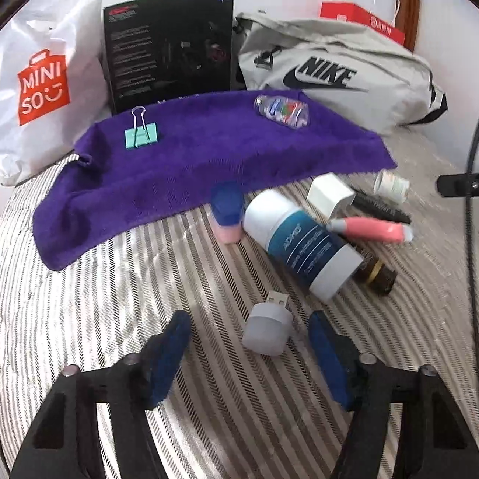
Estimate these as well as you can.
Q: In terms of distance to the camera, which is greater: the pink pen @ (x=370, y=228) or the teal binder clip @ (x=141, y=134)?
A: teal binder clip
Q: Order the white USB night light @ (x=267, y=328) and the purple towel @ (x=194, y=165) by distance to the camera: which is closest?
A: white USB night light
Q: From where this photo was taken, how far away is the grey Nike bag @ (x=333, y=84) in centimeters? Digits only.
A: 27.2
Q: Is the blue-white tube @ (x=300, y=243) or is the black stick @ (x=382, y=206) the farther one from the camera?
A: black stick
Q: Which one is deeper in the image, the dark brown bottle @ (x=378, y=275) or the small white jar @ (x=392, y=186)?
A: small white jar
